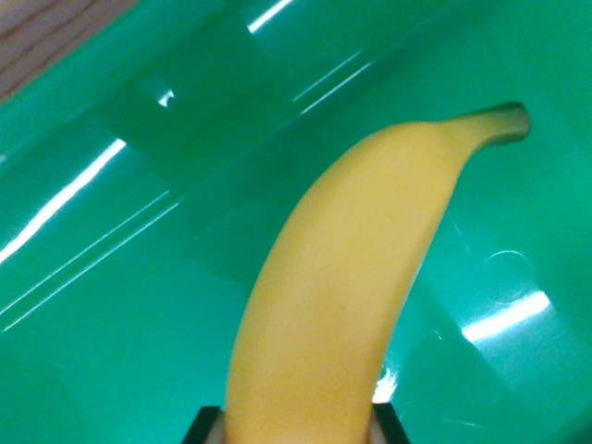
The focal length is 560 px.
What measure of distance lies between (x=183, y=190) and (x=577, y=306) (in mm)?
190

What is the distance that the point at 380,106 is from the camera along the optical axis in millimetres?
249

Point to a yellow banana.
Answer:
(351, 277)

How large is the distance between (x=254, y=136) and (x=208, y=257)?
0.188 feet

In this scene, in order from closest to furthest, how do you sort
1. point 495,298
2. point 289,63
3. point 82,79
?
point 82,79 → point 289,63 → point 495,298

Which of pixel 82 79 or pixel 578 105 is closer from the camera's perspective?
pixel 82 79

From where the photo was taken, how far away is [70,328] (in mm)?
251

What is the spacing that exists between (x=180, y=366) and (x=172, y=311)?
0.085 ft

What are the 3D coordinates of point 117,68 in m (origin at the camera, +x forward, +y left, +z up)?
(0.114, 0.037, 0.032)

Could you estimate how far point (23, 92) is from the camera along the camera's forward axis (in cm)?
11.3

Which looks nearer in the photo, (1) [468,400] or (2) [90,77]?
(2) [90,77]

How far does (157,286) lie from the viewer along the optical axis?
251mm

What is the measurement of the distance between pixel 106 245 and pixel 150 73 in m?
0.08

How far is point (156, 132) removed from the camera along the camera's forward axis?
24.2 centimetres

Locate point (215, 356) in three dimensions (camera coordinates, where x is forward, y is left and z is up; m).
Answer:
(0.257, 0.038, -0.058)

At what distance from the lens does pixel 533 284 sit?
0.27 meters

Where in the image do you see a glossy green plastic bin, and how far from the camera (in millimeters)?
[120, 277], 250 millimeters

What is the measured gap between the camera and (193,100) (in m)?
0.24

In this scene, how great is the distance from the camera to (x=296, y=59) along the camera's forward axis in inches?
9.56
